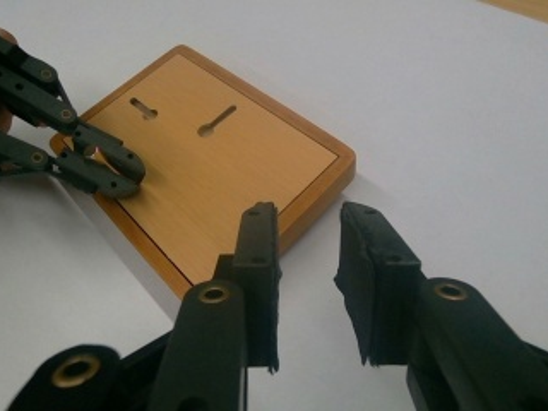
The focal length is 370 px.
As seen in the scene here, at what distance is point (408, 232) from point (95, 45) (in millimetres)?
315

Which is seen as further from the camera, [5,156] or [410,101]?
[410,101]

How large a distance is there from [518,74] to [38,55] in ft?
1.33

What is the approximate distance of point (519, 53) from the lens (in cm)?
30.0

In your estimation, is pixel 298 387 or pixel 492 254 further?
pixel 492 254

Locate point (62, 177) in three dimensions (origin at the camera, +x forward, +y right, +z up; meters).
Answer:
(0.201, -0.114, 0.015)

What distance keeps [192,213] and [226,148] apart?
0.153 ft

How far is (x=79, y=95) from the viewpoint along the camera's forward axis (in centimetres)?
29.9

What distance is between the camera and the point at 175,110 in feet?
0.81

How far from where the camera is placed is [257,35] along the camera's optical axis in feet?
1.09

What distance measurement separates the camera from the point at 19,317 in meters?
0.20

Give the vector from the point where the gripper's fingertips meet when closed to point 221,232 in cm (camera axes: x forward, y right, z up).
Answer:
(8.6, -3.7, -0.6)

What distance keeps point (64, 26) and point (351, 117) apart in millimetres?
295

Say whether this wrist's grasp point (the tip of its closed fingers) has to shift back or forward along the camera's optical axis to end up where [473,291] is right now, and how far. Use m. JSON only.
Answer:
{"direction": "back", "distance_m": 0.043}

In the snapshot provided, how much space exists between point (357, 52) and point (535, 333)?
0.24 m

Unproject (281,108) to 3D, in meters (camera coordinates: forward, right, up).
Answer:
(0.236, 0.005, 0.061)

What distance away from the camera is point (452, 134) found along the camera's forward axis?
0.832 feet

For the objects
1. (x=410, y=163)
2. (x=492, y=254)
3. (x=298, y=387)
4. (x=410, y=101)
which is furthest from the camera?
(x=410, y=101)

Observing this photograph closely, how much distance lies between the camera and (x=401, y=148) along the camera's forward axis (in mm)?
248

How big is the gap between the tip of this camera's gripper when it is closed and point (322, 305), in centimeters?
9.2

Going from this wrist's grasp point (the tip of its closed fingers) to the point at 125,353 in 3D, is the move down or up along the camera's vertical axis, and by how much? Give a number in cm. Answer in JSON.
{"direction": "down", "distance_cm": 6.5}

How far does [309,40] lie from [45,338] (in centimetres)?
29.1

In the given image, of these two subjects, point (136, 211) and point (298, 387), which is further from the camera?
point (136, 211)

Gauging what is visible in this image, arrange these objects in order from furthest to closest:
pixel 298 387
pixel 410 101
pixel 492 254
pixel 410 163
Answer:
pixel 410 101 > pixel 410 163 > pixel 492 254 > pixel 298 387

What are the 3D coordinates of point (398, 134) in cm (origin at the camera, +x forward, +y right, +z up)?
(25.6, 8.6, 4.9)

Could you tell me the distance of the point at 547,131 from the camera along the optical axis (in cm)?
25.2

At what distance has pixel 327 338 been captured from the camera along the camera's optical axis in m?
0.18
